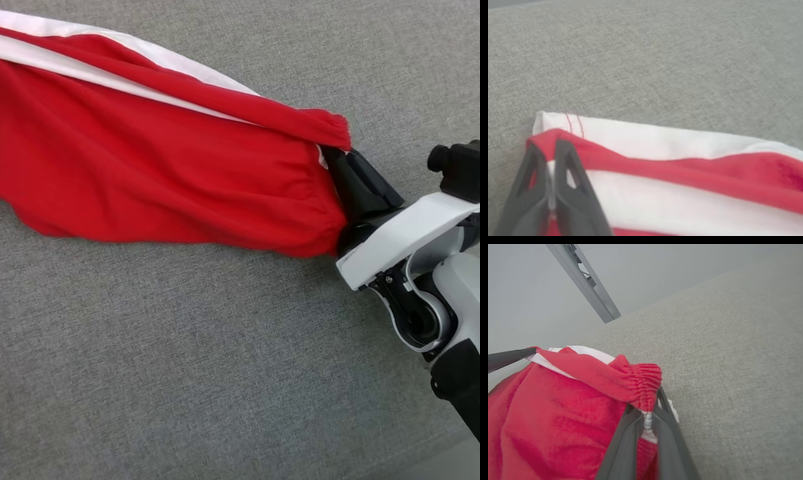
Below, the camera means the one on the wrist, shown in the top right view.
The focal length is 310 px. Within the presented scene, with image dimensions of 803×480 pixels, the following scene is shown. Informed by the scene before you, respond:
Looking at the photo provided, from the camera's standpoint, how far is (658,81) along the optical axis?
17.3 cm

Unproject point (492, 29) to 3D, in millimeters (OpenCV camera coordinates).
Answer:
(-73, -44, 137)

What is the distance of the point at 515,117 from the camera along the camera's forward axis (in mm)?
118

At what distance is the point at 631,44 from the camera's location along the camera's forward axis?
18.0 centimetres

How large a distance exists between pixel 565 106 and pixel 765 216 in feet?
0.317

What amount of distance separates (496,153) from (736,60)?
0.170m

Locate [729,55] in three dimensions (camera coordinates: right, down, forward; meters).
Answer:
(0.053, -0.041, 0.223)

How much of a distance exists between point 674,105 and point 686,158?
0.032 meters

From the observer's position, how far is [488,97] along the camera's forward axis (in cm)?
11.6

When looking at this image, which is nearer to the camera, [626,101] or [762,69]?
[626,101]

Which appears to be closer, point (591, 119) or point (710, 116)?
point (591, 119)

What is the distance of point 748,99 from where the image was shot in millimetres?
205

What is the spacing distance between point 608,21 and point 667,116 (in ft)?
0.220

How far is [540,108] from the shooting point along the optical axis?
4.96 inches

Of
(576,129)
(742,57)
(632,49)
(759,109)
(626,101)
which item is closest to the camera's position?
(576,129)

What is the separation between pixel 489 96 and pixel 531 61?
30 mm

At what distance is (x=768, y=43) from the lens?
0.259m

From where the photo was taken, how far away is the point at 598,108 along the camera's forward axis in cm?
14.2

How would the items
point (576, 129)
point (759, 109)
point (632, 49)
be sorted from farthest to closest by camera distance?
1. point (759, 109)
2. point (632, 49)
3. point (576, 129)

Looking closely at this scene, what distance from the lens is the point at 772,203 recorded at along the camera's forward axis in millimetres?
148

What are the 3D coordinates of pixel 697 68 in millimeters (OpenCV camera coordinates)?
(30, -30, 197)

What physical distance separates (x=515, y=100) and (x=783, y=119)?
0.537ft

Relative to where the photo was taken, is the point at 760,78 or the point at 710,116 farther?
the point at 760,78
